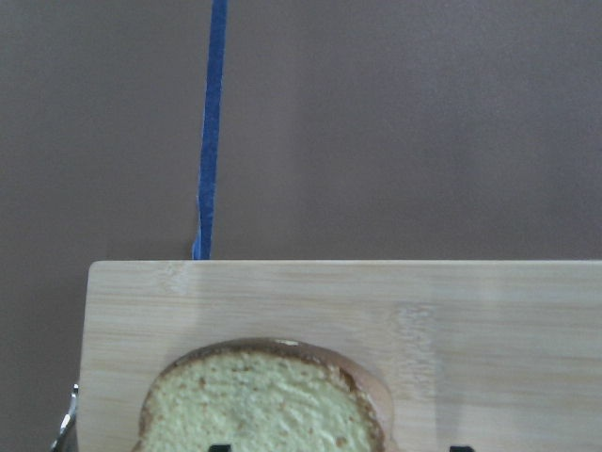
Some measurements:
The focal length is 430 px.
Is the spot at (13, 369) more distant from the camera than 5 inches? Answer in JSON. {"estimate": true}
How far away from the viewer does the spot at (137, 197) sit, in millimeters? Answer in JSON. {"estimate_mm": 242}
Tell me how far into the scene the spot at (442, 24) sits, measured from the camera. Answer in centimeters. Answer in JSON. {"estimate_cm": 20.9}
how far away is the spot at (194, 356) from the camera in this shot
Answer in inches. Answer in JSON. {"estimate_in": 7.1}
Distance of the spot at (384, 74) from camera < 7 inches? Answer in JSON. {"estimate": false}
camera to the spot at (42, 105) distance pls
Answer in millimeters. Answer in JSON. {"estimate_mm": 272}
